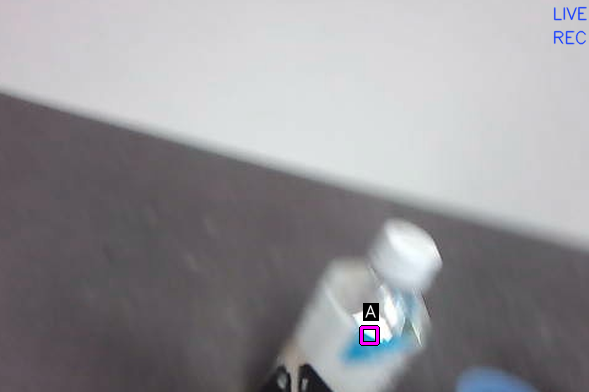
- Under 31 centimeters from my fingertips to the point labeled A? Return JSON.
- {"estimate": true}
